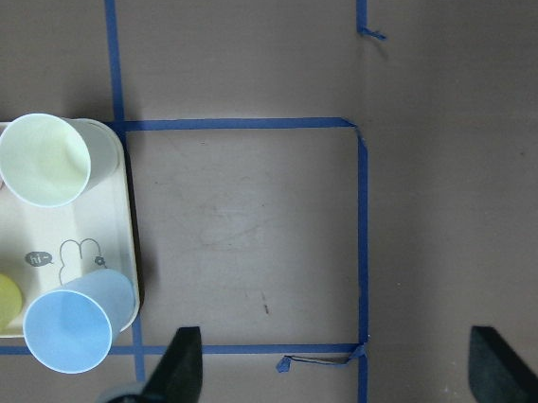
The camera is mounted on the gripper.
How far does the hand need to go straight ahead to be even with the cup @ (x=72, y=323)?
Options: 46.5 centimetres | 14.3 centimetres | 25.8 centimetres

25.8 centimetres

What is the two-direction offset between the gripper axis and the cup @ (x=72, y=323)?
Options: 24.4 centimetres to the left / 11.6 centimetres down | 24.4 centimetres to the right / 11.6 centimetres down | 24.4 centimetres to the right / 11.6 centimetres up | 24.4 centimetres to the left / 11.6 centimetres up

24.4 centimetres to the left / 11.6 centimetres down

